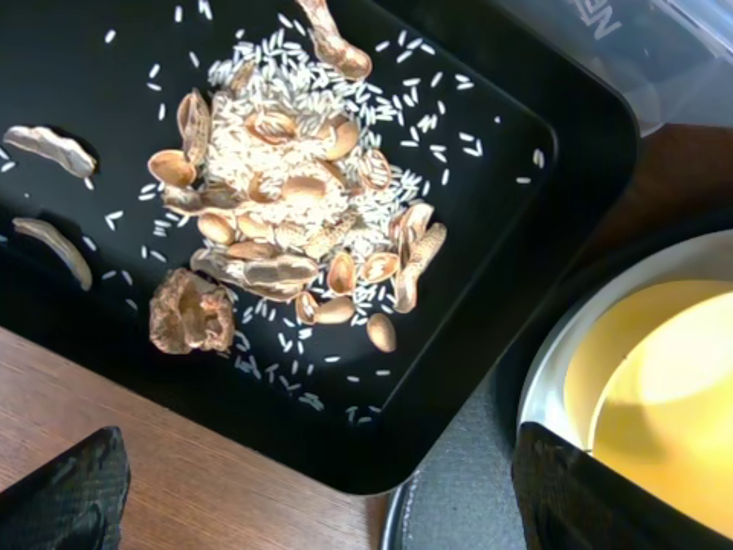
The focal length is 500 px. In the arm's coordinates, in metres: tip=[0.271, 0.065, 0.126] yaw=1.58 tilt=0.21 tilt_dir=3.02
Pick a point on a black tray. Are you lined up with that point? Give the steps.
Black tray: pixel (20, 66)
Going straight down, the gripper lands at: (315, 283)
Gap right in the picture ≈ -0.118 m
Gap up in the picture ≈ 0.089 m
Picture right, in the arm's axes = (cos(yaw), sin(yaw)) = (cos(1.58), sin(1.58)) = (-0.009, 1.000)
Picture up, in the arm's axes = (-sin(yaw), cos(yaw)) = (-1.000, -0.009)
Move = gap right · picture right + gap up · picture up = -0.118 · (-0.009, 1.000) + 0.089 · (-1.000, -0.009) = (-0.088, -0.119) m
Goal = tip + move = (0.271, 0.065) + (-0.088, -0.119) = (0.183, -0.054) m
Distance to move = √((-0.088)² + (-0.119)²) = 0.148 m
Lined up (within 0.02 m)? 0.148 ≥ 0.02, so no
